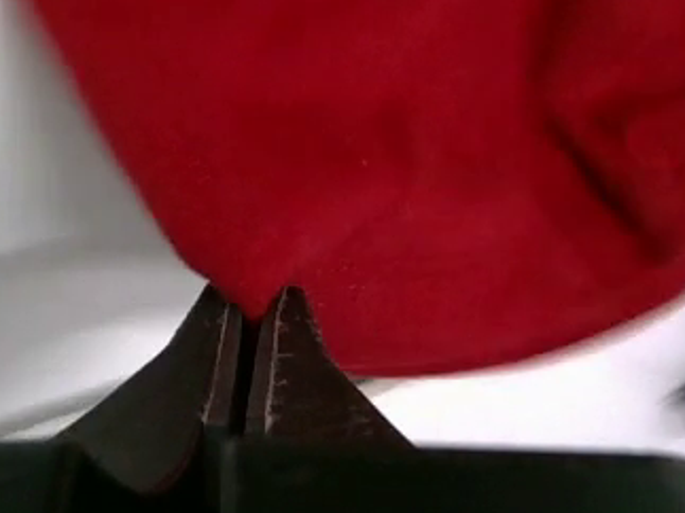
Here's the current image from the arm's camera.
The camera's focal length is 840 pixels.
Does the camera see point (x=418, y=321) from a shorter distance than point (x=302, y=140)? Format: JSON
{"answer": false}
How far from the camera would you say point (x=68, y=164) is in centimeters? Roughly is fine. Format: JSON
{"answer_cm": 18}
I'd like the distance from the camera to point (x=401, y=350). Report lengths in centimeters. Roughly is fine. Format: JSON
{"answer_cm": 21}
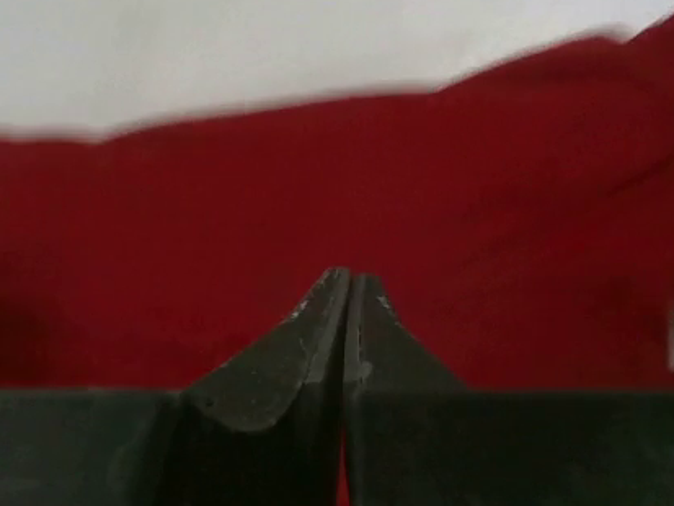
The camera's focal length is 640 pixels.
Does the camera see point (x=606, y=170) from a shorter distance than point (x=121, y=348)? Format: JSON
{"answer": true}
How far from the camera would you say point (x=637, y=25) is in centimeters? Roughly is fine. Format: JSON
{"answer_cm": 23}
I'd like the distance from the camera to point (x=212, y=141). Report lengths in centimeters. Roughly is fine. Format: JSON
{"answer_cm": 31}
